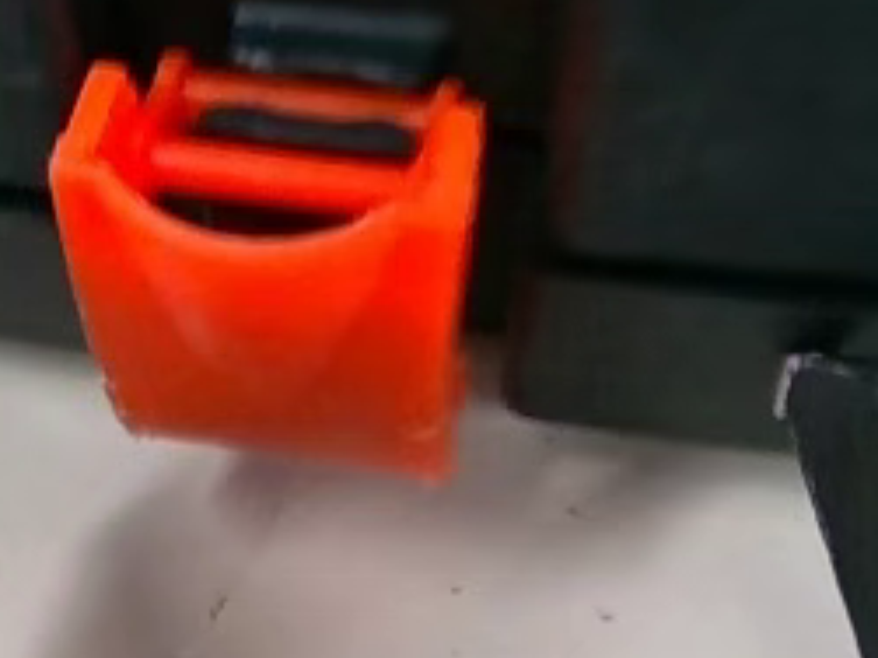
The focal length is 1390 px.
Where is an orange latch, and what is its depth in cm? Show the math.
Location: (271, 253)
Edges: (62, 236), (465, 283)
Span in pixels = sqrt((465 - 62)**2 + (283 - 236)**2) = 406 px
Real span ~ 2.6 cm
Depth = focal length * real span / span in pixels = 1390 * 2.6 / 406 = 8.9 cm
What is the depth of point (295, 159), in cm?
9.4
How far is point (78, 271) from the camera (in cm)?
9.4
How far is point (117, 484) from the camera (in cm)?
13.2
